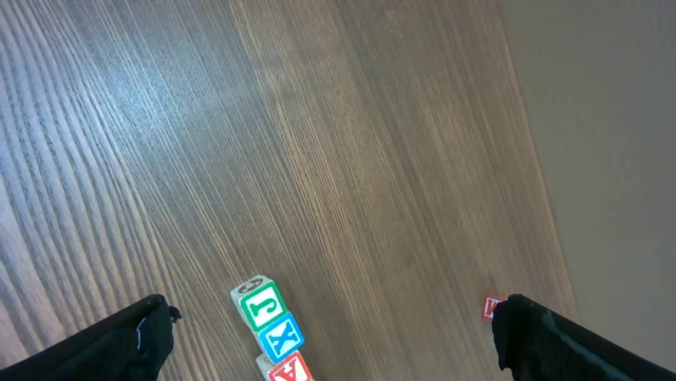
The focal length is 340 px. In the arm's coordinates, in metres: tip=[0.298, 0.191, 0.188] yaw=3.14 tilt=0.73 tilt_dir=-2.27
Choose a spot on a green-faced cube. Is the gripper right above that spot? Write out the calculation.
Green-faced cube: at (257, 297)
Where the gripper would land: (209, 250)
Gap right in the image ≈ 0.031 m
Gap up in the image ≈ -0.034 m
Image right, in the arm's axes = (cos(yaw), sin(yaw)) = (cos(3.14), sin(3.14)) = (-1.000, 0.002)
Image up, in the arm's axes = (-sin(yaw), cos(yaw)) = (-0.002, -1.000)
Move = gap right · image right + gap up · image up = 0.031 · (-1.000, 0.002) + (-0.034) · (-0.002, -1.000) = (-0.031, 0.034) m
Goal = tip + move = (0.298, 0.191) + (-0.031, 0.034) = (0.267, 0.225) m
Distance to move = √((-0.031)² + 0.034²) = 0.046 m
Lined up (within 0.02 m)? 0.046 ≥ 0.02, so no
